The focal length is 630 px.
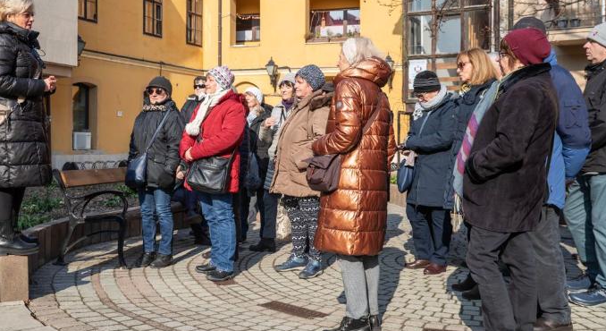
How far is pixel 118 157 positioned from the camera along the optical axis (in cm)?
2210

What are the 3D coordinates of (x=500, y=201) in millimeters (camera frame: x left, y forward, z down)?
(-1114, 3614, 204)

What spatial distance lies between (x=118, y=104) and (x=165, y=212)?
17221mm

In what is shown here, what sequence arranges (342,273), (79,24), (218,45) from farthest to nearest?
(218,45) > (79,24) > (342,273)

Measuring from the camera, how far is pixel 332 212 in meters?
4.03

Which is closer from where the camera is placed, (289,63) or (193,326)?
(193,326)

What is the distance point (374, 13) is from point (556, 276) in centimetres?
2139

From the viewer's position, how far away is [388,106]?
167 inches

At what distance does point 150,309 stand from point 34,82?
189 centimetres

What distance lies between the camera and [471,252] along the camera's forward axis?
12.2 ft

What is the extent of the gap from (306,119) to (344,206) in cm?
224

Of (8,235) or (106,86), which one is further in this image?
(106,86)

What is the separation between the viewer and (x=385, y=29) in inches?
962

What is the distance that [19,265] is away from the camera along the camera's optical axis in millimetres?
4658

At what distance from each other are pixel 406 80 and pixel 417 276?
18352 mm

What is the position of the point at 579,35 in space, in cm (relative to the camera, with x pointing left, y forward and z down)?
(-776, 1812, -365)

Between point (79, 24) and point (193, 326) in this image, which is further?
point (79, 24)

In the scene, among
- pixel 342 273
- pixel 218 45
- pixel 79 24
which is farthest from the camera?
pixel 218 45

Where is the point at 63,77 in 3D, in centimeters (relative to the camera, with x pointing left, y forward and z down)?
(715, 1871, -263)

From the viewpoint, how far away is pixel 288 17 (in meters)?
25.7

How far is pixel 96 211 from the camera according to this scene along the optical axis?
8.51 m

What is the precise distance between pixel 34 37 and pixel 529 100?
362 centimetres

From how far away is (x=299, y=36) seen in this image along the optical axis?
84.0 feet
